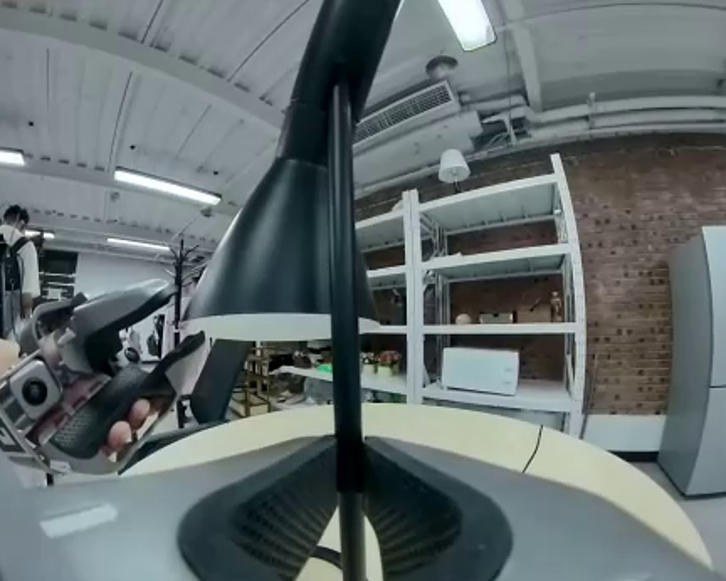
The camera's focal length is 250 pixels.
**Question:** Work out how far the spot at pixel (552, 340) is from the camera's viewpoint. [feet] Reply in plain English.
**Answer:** 5.2ft.

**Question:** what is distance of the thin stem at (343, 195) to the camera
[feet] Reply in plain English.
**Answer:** Roughly 0.4ft.

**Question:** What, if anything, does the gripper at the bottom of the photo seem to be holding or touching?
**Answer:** A thin black pole

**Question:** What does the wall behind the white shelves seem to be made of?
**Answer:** Brick

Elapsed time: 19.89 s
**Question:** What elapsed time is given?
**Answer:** 19.89 s

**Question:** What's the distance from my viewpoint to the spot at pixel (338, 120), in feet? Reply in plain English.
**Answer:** Somewhere near 0.4ft.

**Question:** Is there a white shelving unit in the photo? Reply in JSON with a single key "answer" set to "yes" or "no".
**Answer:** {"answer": "yes"}

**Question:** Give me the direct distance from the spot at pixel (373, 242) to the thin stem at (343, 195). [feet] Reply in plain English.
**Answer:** Roughly 7.6ft.

